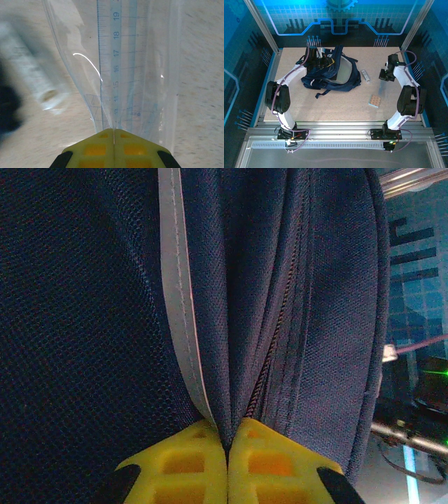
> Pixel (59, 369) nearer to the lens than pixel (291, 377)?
yep
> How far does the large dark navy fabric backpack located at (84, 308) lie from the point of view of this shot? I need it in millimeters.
In camera coordinates, the large dark navy fabric backpack located at (84, 308) has a depth of 103 mm.
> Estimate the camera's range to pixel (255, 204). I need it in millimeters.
Relative to the camera, pixel (255, 204) sits at a depth of 104 mm.
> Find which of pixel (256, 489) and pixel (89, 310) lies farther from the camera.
When pixel (256, 489) and pixel (89, 310) are compared by camera distance, the farther is pixel (89, 310).
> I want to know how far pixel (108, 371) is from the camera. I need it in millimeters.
Relative to the camera, pixel (108, 371) sits at a depth of 98 mm.
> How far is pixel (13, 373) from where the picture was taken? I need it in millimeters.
The camera sees pixel (13, 373) at a depth of 95 mm.
